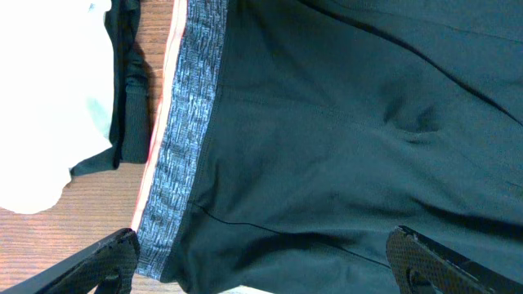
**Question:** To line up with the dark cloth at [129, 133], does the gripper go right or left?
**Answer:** left

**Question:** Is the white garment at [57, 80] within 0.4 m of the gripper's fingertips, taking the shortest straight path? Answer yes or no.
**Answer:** Yes.

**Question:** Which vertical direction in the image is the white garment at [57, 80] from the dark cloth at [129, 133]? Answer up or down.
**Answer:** up

